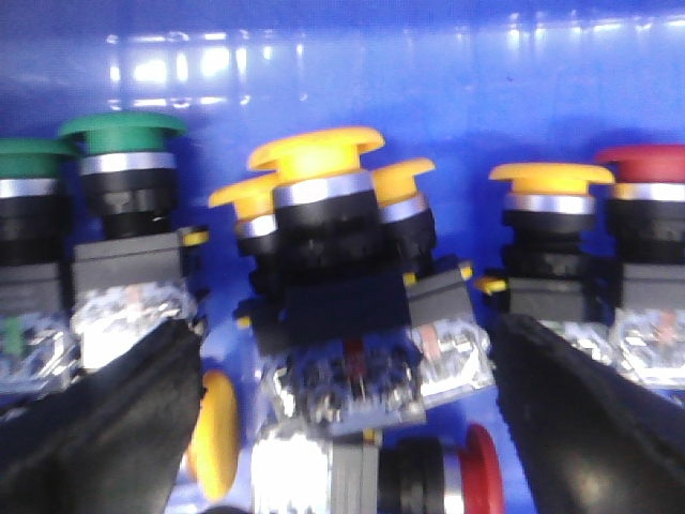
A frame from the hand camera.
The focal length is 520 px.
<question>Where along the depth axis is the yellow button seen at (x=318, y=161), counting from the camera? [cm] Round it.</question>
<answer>14 centimeters.</answer>
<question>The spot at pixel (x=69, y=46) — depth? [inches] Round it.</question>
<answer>8 inches.</answer>
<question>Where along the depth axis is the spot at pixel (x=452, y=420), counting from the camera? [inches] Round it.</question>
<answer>8 inches.</answer>
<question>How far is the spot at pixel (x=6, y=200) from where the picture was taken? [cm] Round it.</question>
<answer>16 centimeters.</answer>
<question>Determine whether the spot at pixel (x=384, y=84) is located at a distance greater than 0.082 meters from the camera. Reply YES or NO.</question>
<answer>YES.</answer>
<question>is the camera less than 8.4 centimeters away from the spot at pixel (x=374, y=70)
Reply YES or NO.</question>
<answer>NO.</answer>
